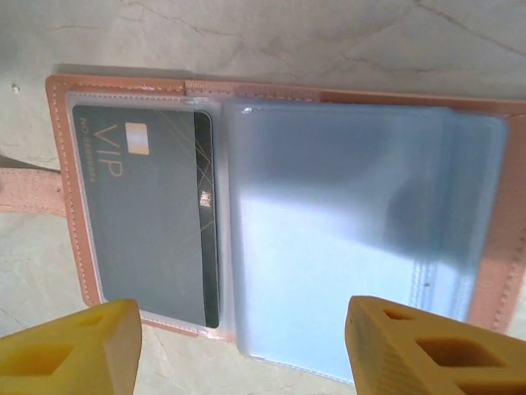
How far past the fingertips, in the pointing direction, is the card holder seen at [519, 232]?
About 2.0 cm

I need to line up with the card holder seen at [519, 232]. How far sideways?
7.6 cm to the right

